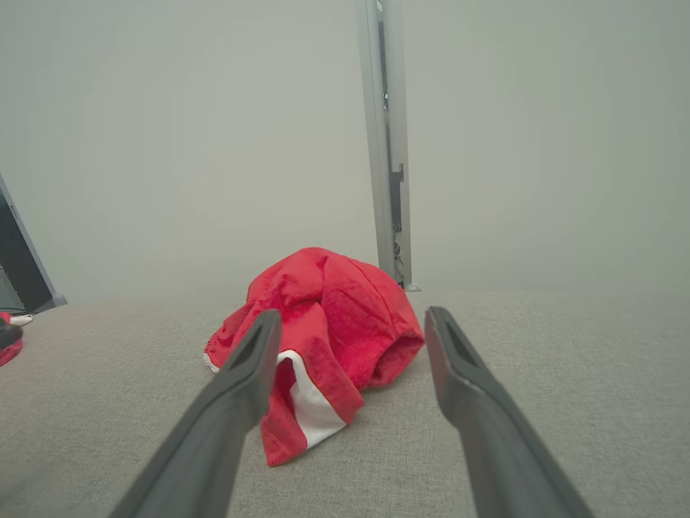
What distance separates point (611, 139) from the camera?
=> 600 millimeters
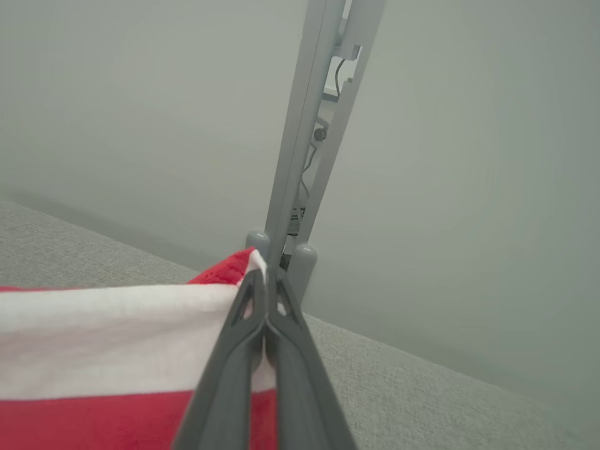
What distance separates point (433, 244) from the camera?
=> 422 millimeters
